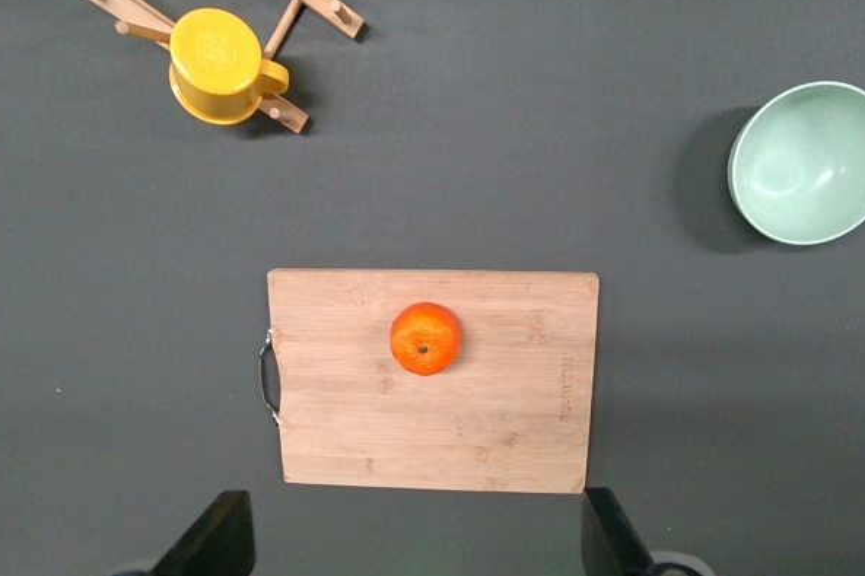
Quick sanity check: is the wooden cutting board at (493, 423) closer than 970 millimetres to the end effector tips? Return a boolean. true
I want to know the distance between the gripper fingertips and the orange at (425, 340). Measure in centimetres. My estimate: 35.4 centimetres.
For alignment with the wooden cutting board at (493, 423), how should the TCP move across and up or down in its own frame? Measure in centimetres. You'd move 5.0 centimetres to the right and 9.1 centimetres down.
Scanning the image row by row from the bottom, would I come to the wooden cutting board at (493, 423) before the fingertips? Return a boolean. False.
